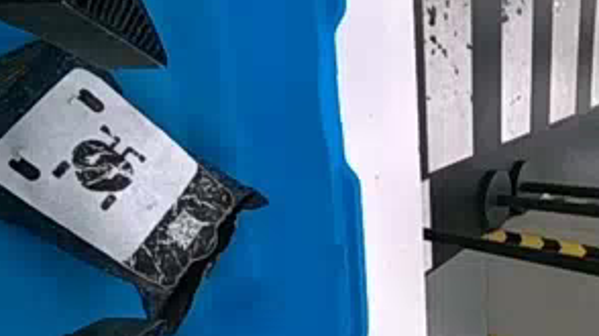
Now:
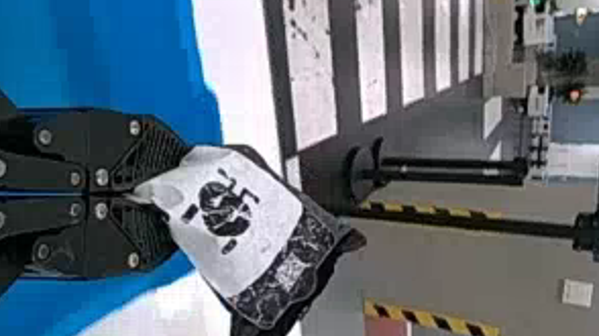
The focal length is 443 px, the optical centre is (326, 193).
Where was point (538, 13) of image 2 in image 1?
out of view
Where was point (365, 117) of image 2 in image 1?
[505, 137]
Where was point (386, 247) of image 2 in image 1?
[521, 287]
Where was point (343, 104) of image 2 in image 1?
[481, 124]
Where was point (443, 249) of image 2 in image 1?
[591, 293]
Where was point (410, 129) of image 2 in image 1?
[555, 151]
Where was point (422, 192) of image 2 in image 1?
[566, 226]
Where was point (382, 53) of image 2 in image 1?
[528, 68]
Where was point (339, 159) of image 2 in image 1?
[473, 183]
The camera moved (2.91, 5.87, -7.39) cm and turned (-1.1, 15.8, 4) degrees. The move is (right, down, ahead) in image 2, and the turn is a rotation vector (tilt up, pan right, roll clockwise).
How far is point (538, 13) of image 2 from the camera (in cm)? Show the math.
Same point in image 1: out of view, so can't triangulate
Depth by eye ≈ 822.1 cm
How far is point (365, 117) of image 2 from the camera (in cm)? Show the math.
Same point in image 1: (505, 137)
Lens distortion: small
Corrected for the turn = (505, 137) rotated by (1.1, -15.8, -4) degrees = (370, 125)
Shift in y = 125 - 117 = 8 px, too small to triangulate
Depth by eye ≈ 264.3 cm
